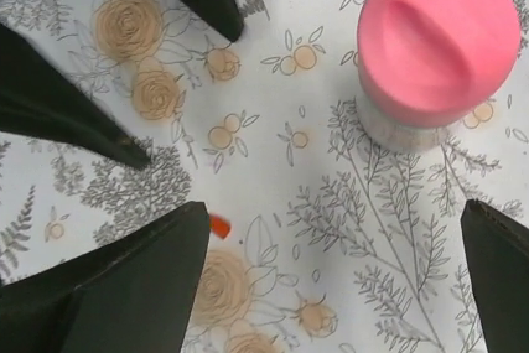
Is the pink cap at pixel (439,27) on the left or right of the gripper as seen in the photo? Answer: Right
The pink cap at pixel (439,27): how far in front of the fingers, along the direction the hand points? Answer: Approx. 0.5 inches
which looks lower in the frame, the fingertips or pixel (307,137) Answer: The fingertips
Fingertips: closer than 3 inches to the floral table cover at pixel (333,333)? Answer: No
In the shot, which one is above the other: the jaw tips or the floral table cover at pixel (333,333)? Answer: The jaw tips
